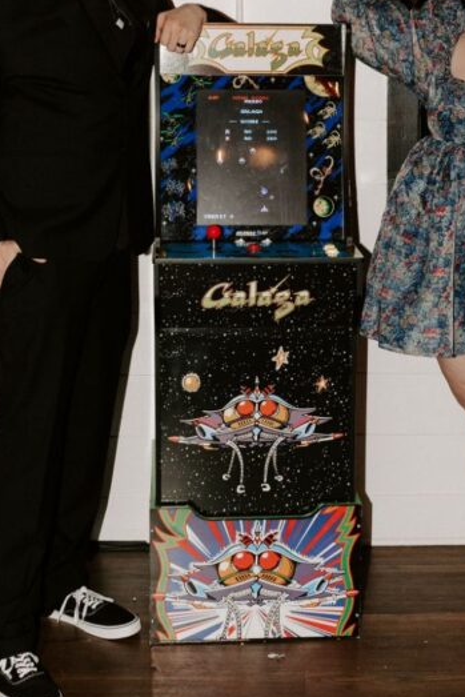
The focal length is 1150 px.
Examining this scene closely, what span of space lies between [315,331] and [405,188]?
394 mm

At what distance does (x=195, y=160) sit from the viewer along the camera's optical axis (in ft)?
9.01

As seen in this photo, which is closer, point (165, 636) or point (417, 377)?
point (165, 636)

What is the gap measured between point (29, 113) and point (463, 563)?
5.77 ft

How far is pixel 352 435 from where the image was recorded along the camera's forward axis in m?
2.75

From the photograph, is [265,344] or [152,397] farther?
[152,397]

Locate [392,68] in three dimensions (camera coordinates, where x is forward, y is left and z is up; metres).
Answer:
(2.72, -0.39, 0.68)

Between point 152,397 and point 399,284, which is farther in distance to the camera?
point 152,397

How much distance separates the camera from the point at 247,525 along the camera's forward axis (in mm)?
2753

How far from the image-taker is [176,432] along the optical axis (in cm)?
273

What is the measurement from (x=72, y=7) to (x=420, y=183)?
0.88 metres

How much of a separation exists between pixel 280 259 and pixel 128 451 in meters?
1.04

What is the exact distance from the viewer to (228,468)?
275cm

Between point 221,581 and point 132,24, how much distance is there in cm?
133

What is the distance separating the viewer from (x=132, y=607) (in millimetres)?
3069

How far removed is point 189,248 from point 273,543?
0.72m

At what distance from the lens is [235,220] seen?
2747 mm

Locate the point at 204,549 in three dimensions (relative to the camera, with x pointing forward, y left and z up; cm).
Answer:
(277, 6, -47)

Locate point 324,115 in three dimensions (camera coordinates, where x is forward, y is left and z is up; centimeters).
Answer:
(274, -22, 56)

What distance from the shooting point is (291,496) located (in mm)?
2768

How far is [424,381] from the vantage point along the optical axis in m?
3.35
